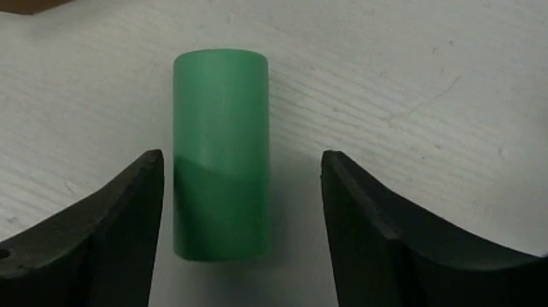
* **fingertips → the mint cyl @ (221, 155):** 1.4 centimetres
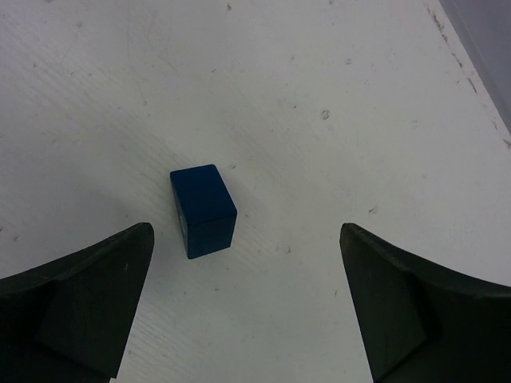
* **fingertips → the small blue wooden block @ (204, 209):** 4.2 centimetres
